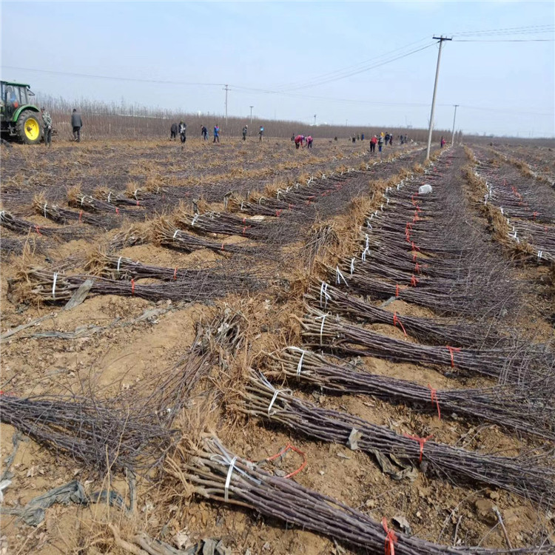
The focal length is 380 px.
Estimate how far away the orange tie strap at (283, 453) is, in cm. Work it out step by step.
Endpoints: (266, 458), (306, 463)
Actual size ≈ 30.7 cm
Size in pixels = √((306 - 266)² + (463 - 458)²) = 40 px
Distance = focal length × actual size / size in pixels = 380 × 30.7 / 40 = 291.6 cm
